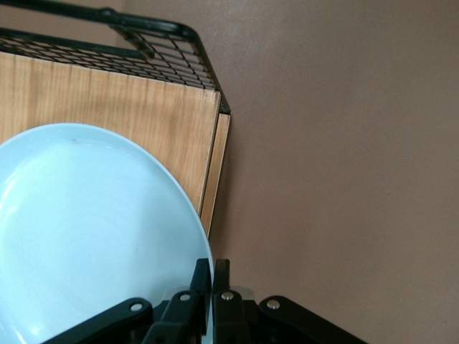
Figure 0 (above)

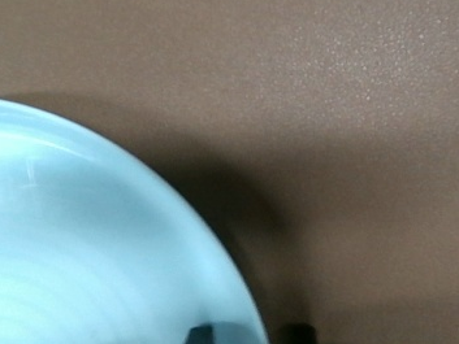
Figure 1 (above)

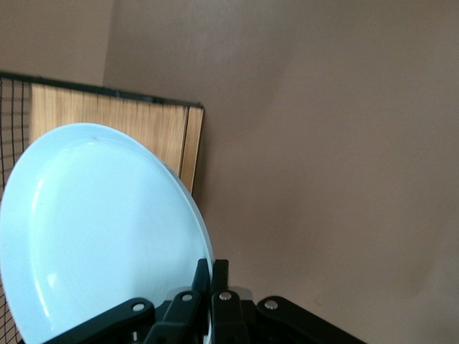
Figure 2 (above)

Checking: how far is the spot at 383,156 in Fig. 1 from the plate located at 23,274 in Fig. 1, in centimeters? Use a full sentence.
Between the spot at 383,156 in Fig. 1 and the plate located at 23,274 in Fig. 1, the distance is 11 centimetres.
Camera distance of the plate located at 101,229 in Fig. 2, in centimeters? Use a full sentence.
The distance between the camera and the plate located at 101,229 in Fig. 2 comes out to 19 centimetres.
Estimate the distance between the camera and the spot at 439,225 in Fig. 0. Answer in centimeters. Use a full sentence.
The depth of the spot at 439,225 in Fig. 0 is 34 centimetres.
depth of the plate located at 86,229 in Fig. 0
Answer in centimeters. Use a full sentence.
The distance between the camera and the plate located at 86,229 in Fig. 0 comes out to 16 centimetres.
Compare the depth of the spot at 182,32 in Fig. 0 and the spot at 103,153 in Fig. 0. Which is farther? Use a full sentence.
Of the spot at 182,32 in Fig. 0 and the spot at 103,153 in Fig. 0, the more remote from the camera is the spot at 103,153 in Fig. 0.
